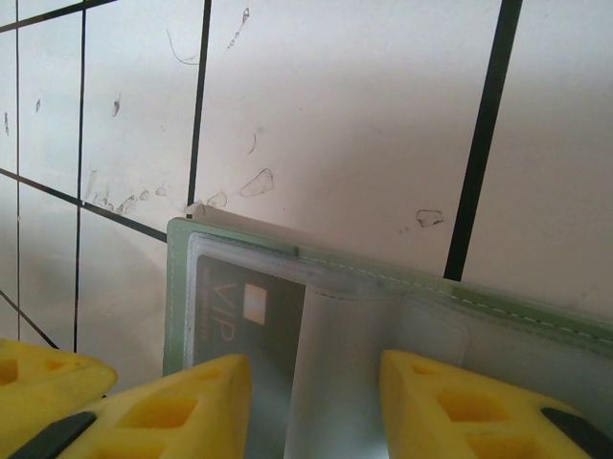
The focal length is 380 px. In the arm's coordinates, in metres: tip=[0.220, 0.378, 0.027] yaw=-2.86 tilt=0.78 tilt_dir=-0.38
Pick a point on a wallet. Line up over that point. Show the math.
Wallet: at (177, 288)
Where the gripper would land: (325, 367)
Error right in the image ≈ -0.068 m
Error up in the image ≈ 0.014 m
Image right, in the arm's axes = (cos(yaw), sin(yaw)) = (cos(-2.86), sin(-2.86)) = (-0.961, -0.278)
Image up, in the arm's axes = (-sin(yaw), cos(yaw)) = (0.278, -0.961)
Move = error right × image right + error up × image up = -0.068 × (-0.961, -0.278) + 0.014 × (0.278, -0.961) = (0.069, 0.005) m
New position = tip + move = (0.220, 0.378) + (0.069, 0.005) = (0.289, 0.383) m
Distance to move = √(0.069² + 0.005²) = 0.069 m
Lined up already (within 0.02 m)? 0.069 ≥ 0.02, so no
